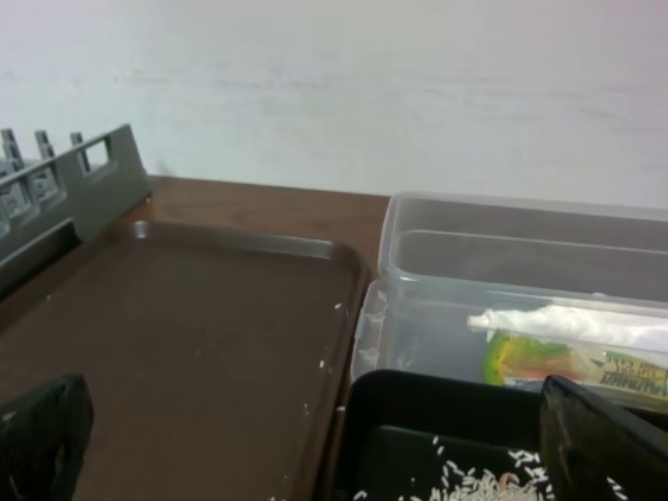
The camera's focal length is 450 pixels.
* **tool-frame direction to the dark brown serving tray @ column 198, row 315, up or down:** Down
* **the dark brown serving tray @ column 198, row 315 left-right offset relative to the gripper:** Left by 3.8 inches
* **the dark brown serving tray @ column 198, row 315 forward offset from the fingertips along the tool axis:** 10.2 inches
